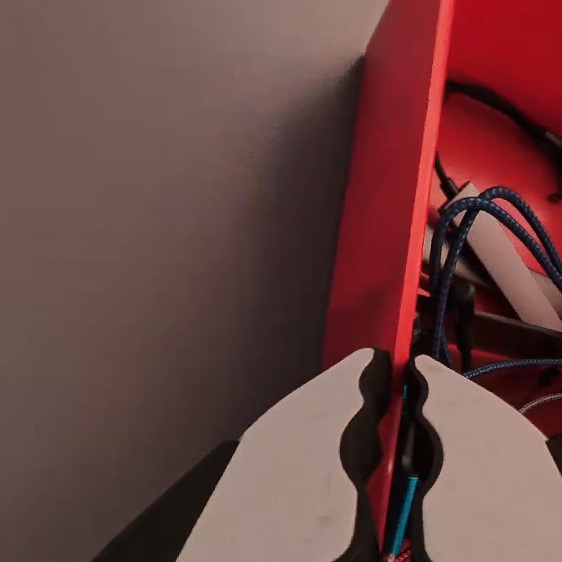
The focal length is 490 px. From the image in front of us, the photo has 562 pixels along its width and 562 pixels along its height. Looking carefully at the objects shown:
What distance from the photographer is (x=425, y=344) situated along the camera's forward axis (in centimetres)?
17.3

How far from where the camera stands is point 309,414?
10.0 centimetres

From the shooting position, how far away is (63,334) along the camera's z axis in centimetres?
21.2

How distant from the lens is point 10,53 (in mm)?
227

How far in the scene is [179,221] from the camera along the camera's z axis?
0.754ft

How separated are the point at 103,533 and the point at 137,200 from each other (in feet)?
0.438

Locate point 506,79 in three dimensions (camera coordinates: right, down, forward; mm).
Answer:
(114, -97, 250)

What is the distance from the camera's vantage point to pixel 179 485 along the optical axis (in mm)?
86

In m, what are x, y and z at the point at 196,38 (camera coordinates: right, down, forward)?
(-0.029, -0.095, 0.246)

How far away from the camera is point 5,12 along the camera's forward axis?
0.229 m

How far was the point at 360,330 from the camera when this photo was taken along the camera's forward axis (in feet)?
0.552

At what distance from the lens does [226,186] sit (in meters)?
0.237

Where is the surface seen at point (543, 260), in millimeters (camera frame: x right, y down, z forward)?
(105, -9, 185)
